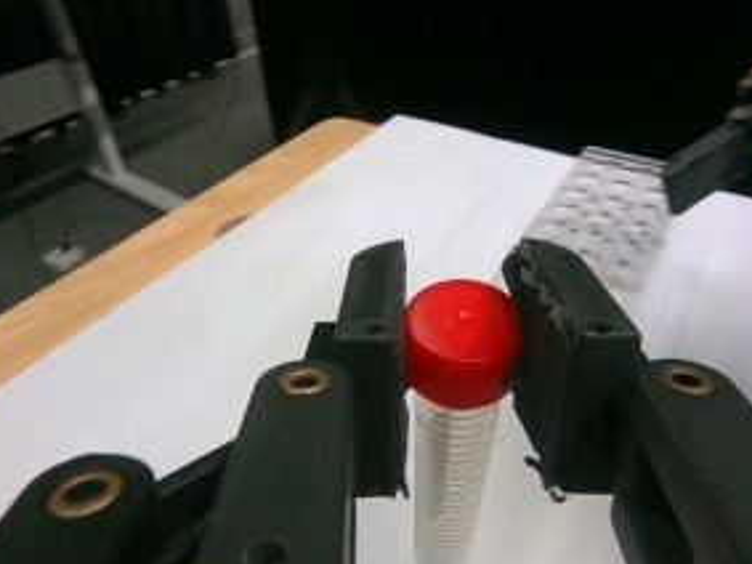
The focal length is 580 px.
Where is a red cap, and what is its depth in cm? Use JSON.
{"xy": [463, 323], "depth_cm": 9.2}
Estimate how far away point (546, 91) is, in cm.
109.0
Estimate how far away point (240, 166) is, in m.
1.833
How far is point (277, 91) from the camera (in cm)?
155.1
